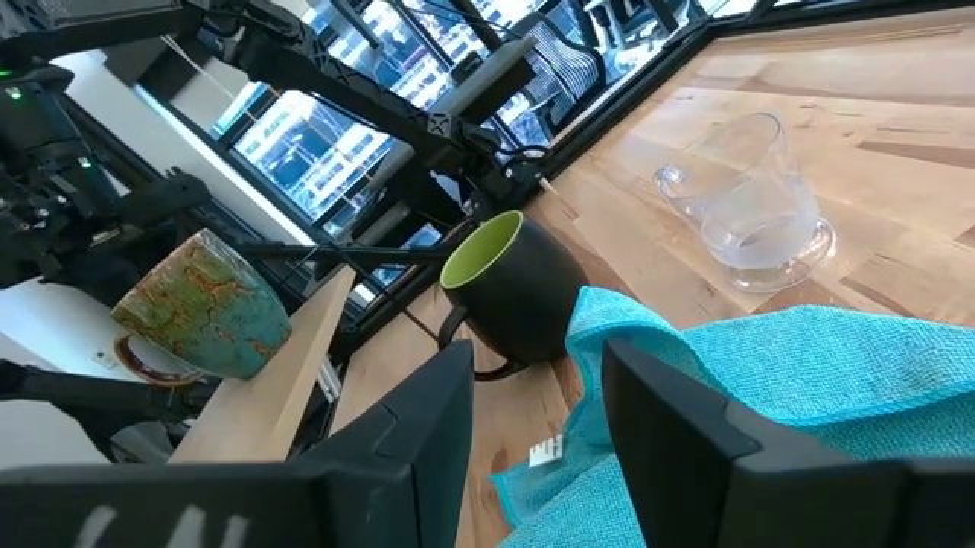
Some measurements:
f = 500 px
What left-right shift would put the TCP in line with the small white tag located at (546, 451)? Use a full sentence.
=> Laterally, the small white tag located at (546, 451) lies away from the gripper tips by 2.0 cm to the right.
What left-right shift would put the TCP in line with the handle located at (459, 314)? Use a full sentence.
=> Laterally, the handle located at (459, 314) lies away from the gripper tips by 4.0 cm to the left.
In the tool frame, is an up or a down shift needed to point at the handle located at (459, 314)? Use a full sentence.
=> For pointing at the handle located at (459, 314), the required vertical shift in the tool frame is down.
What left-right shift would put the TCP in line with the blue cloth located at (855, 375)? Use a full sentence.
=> Laterally, the blue cloth located at (855, 375) lies away from the gripper tips by 13.8 cm to the right.
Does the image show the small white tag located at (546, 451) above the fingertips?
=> No.
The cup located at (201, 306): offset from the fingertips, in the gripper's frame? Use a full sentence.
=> The hand-frame displacement from the fingertips to the cup located at (201, 306) is 24.5 cm to the left, 10.3 cm down and 25.8 cm forward.
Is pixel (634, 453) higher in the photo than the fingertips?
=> No.
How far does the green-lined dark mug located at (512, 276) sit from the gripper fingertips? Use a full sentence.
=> Measured at the fingertips, my distance to the green-lined dark mug located at (512, 276) is 24.8 cm.
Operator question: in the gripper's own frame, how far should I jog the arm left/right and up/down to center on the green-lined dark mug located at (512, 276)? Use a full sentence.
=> To line the gripper up with the green-lined dark mug located at (512, 276) in its own frame, it should move 0.1 cm to the left and 7.0 cm down.
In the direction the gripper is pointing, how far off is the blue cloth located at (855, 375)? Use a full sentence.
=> Along the gripper's pointing direction, the blue cloth located at (855, 375) lies ahead of the fingertips by 8.1 cm.
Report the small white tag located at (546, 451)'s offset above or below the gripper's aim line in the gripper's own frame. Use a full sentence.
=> For the arm to point straight at the small white tag located at (546, 451), its up/down shift in the gripper's own frame is 16.4 cm down.
